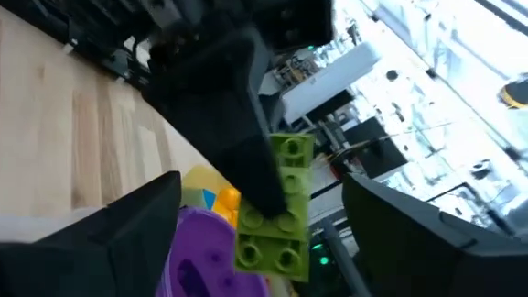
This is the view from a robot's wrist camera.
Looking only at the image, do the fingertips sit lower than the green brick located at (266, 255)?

No.

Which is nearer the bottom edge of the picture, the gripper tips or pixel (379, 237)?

Pixel (379, 237).

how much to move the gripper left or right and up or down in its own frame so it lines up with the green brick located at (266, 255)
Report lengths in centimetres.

Right: 0.3 cm; down: 3.8 cm.

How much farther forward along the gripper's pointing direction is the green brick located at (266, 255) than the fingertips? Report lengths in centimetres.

0.5 cm.

